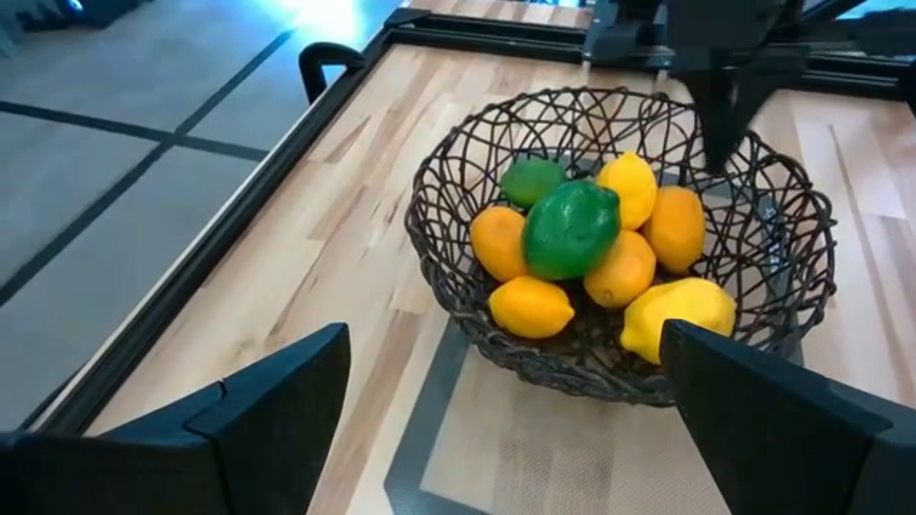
[request] Starting a slow upward pan at the bottom of the picture, which would a viewer see before the other: the yellow fruit @ (533, 312) or the lime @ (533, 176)?
Options: the lime | the yellow fruit
[reply] the yellow fruit
[request] Taking leftward in the camera view as positive, is the sideways position of the yellow fruit @ (533, 312) minus that of the gripper positive or negative?
Options: positive | negative
[reply] negative
[request] Taking image rows numbered from the top, is the row of the lemon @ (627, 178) minus the row of the yellow fruit @ (533, 312) positive or negative?
Options: positive | negative
[reply] negative
[request] Swiping the lime away from the gripper: left or right, from the camera's view?
Options: left | right
[reply] right
[request] To spot the lemon near the end of an edge-to-edge sweep of the photo, should the sweep begin at the left or right edge?
Options: right | left
[reply] left
